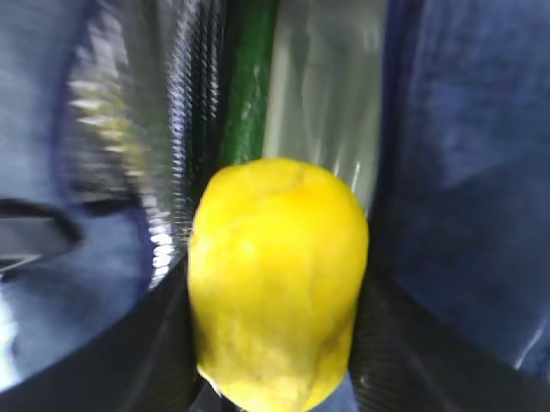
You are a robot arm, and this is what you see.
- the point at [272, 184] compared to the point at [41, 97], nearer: The point at [272, 184]
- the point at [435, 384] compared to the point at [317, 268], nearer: The point at [435, 384]
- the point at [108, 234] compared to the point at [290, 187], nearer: The point at [290, 187]
